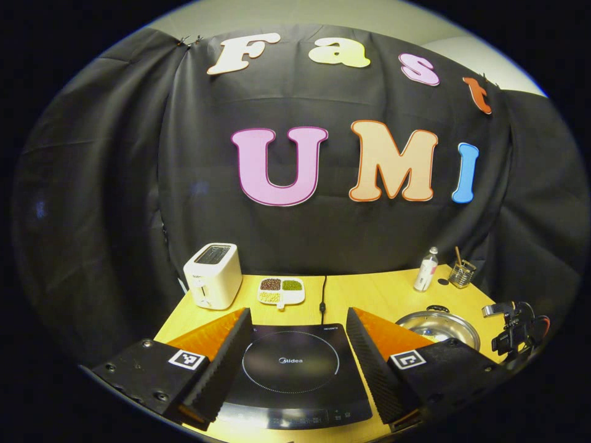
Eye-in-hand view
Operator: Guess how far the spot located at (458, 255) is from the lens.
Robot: 22.4 inches
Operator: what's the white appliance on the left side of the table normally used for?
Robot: it's a toaster, so it's normally used for toasting bread.
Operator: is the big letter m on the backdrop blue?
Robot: no, it's a tan or peachy color.
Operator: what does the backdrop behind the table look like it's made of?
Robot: it looks like it's made of black fabric.
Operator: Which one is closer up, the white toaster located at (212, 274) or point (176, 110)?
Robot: The white toaster located at (212, 274)
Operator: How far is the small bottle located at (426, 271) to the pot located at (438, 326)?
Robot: 9.8 inches
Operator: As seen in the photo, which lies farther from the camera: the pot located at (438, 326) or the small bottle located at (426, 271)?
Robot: The small bottle
